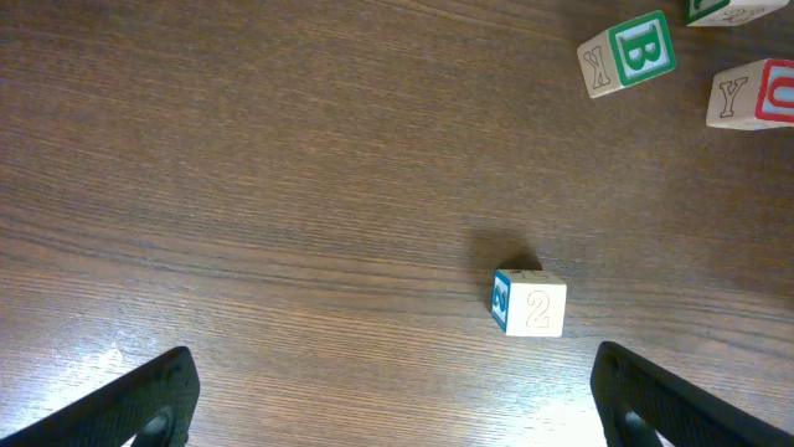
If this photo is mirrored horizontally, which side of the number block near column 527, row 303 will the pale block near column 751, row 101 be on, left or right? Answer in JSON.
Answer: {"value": "left"}
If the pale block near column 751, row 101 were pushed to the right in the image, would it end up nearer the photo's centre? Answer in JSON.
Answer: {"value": "no"}
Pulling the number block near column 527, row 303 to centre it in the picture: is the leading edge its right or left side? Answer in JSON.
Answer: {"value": "left"}
